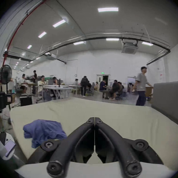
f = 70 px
Is the spot at pixel x=81, y=48 nearer than 3 meters to the camera or not? True or false? -> False.
Is the spot at pixel x=46, y=121 nearer than 0.22 meters to the camera or not? True or false? -> False.
Is the spot at pixel x=115, y=95 nearer than 6.5 meters to the camera or not? True or false? -> True.
Is the spot at pixel x=103, y=83 nearer than 9.1 meters to the camera or not? True or false? -> True.
Is the spot at pixel x=70, y=112 nearer than 1.2 meters to the camera or not? True or false? -> True.
Is the spot at pixel x=152, y=96 nearer than 2 meters to the camera or not? True or false? -> False.
